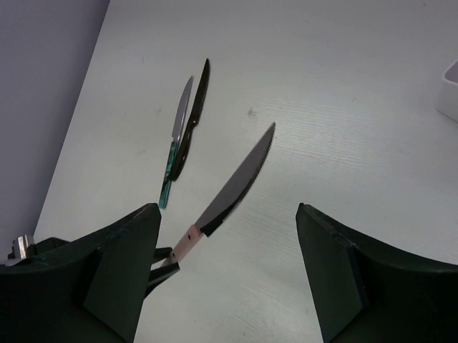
Input: Left of the end effector or right of it, where's the teal utensil handle?
Output: left
Input: In 3D, how far are the fingertips from the green-handled knife seen at <180, 116>, in inches? Just the number.
Output: 14.4
Input: find the forward offset of the teal utensil handle from the fingertips along the gripper's pointing direction
Measure in inches. Just the number.
Output: 10.3
